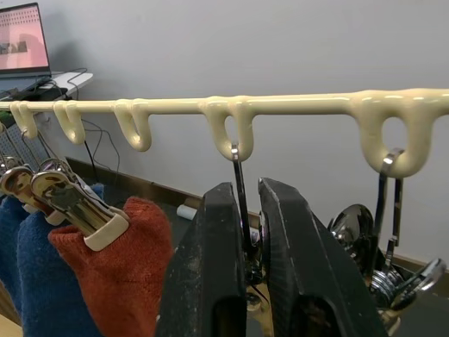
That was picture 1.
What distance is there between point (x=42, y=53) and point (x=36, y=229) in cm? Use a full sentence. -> A string stretched from point (x=42, y=53) to point (x=36, y=229) would measure 105.0 cm.
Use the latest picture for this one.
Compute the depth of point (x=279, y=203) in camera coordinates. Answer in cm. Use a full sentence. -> The distance between the camera and point (x=279, y=203) comes out to 8.2 cm.
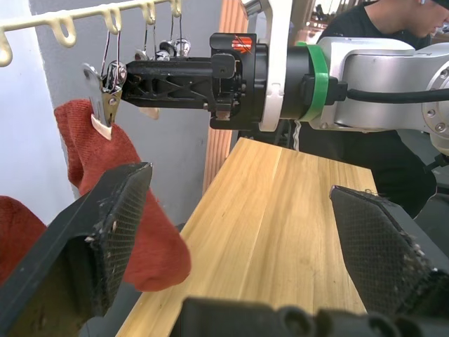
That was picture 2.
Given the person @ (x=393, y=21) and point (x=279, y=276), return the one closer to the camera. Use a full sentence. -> Of point (x=279, y=276) and the person @ (x=393, y=21), the one nearer the lens is point (x=279, y=276).
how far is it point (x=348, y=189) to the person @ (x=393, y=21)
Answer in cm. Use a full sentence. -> The vector from point (x=348, y=189) to the person @ (x=393, y=21) has a length of 97.5 cm.
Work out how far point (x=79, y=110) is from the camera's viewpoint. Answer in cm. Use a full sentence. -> Along the camera's viewing axis, point (x=79, y=110) is 16.4 cm out.
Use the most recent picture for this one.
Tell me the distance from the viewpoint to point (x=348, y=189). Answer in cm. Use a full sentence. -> Along the camera's viewing axis, point (x=348, y=189) is 10.0 cm out.
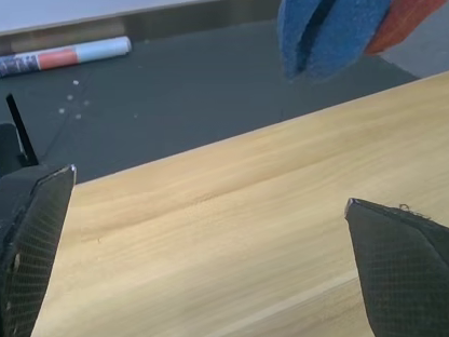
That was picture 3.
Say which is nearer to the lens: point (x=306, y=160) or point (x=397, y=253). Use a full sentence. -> Of point (x=306, y=160) and point (x=397, y=253), nearest the camera position is point (x=397, y=253).
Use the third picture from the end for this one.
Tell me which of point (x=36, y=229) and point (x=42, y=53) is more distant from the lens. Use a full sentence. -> Looking at point (x=36, y=229) and point (x=42, y=53), the one further back is point (x=42, y=53).
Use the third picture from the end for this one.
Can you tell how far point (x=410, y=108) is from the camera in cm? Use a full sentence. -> The estimated depth of point (x=410, y=108) from the camera is 8.6 cm.
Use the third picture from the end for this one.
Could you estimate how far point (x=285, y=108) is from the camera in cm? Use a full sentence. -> In camera coordinates, point (x=285, y=108) has a depth of 9.9 cm.
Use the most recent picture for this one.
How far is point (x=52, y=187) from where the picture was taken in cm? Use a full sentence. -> The photo places point (x=52, y=187) at a depth of 8.3 cm.
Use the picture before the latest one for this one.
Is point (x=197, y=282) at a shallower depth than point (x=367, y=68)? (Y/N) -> N.
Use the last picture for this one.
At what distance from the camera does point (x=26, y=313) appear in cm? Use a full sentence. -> The camera sees point (x=26, y=313) at a depth of 6.9 cm.
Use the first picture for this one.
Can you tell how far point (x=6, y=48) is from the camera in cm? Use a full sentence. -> The estimated depth of point (x=6, y=48) from the camera is 105.8 cm.
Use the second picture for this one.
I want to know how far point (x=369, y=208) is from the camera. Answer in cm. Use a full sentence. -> The camera is separated from point (x=369, y=208) by 8.3 cm.
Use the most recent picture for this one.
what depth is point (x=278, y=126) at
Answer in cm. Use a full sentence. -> Measured from the camera, point (x=278, y=126) is 31.2 cm away.
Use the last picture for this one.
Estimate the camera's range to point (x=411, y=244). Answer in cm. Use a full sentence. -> Looking through the camera, point (x=411, y=244) is about 8.2 cm away.
